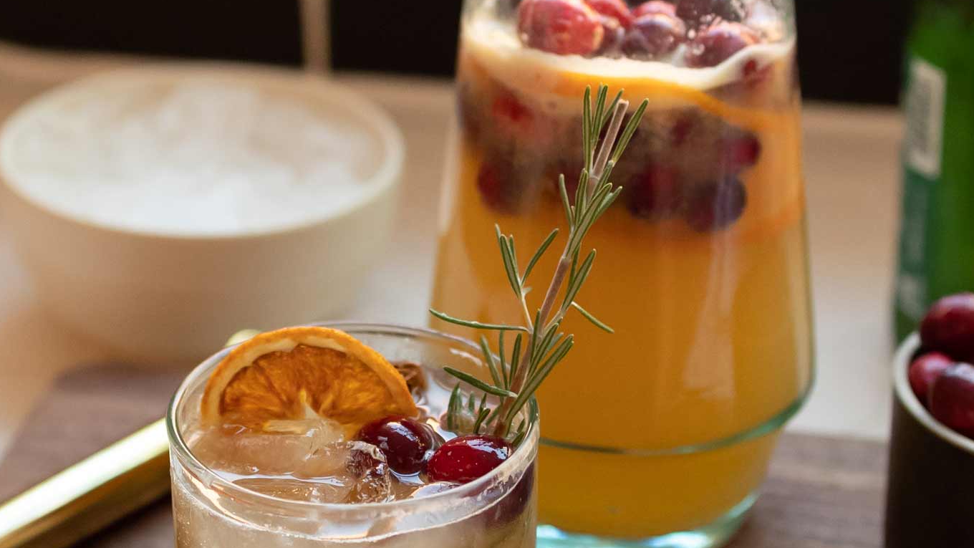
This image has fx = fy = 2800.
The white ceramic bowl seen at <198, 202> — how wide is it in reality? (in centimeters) Roughly 12.6 centimetres
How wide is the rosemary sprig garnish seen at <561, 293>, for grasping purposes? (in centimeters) Roughly 3.2 centimetres
